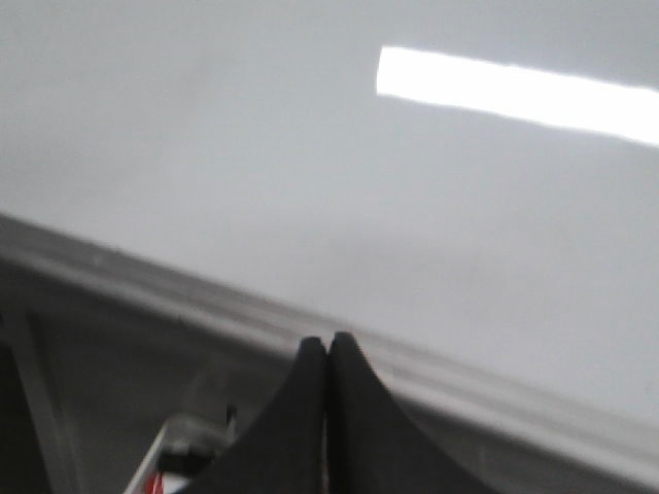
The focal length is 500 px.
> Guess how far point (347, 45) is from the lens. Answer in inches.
about 8.7 in
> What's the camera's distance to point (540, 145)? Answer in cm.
about 20.4 cm
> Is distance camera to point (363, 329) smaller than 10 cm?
no
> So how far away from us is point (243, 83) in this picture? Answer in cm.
about 22.7 cm
